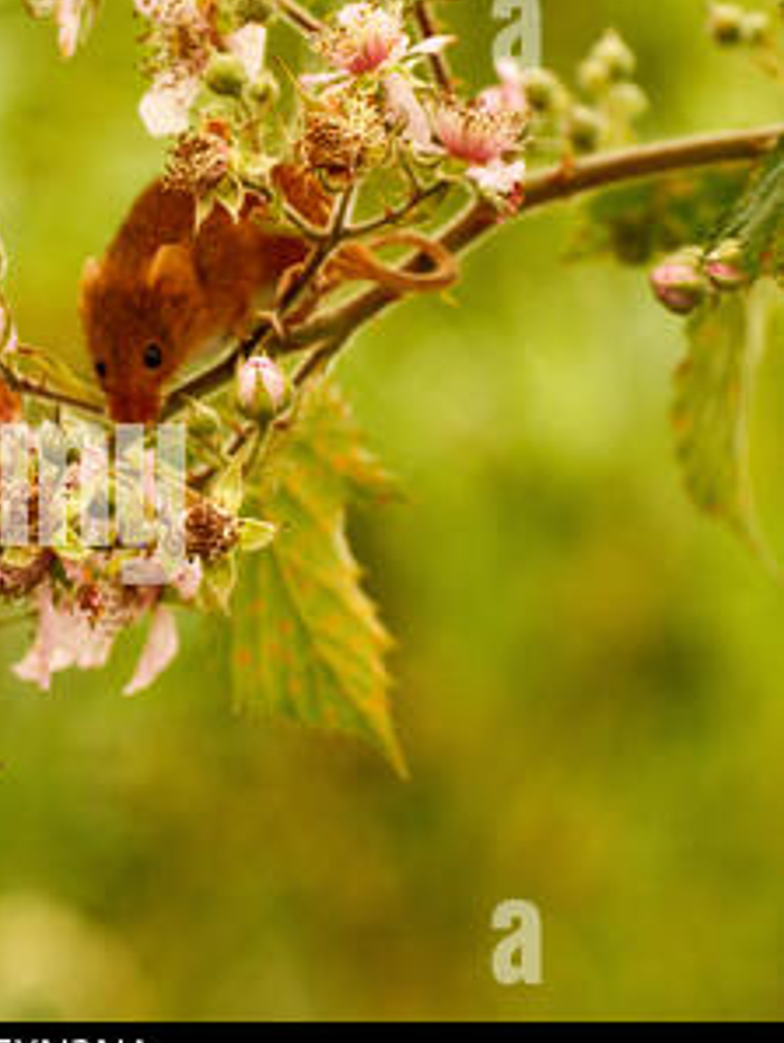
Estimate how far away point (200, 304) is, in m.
0.721
